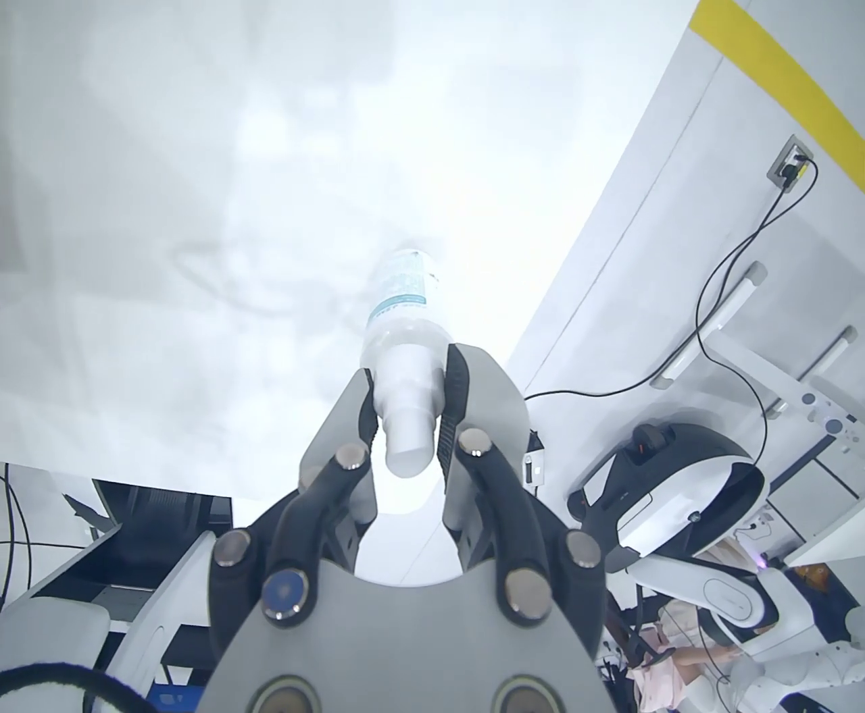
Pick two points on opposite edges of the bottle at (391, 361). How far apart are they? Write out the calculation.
True size ≈ 3.2 cm
Edge pixels: (360, 358), (444, 367)
Size in the image = √((444 - 360)² + (367 - 358)²) = 84 px
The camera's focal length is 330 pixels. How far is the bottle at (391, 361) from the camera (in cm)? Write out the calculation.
Depth = focal length · true size / size in the image = 330 · 3.2 / 84 = 12.6 cm
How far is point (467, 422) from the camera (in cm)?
9.4
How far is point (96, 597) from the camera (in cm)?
53.0
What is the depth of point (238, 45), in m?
0.146
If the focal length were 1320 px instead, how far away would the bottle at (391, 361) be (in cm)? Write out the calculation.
Depth = focal length · true size / size in the image = 1320 · 3.2 / 84 = 50.3 cm
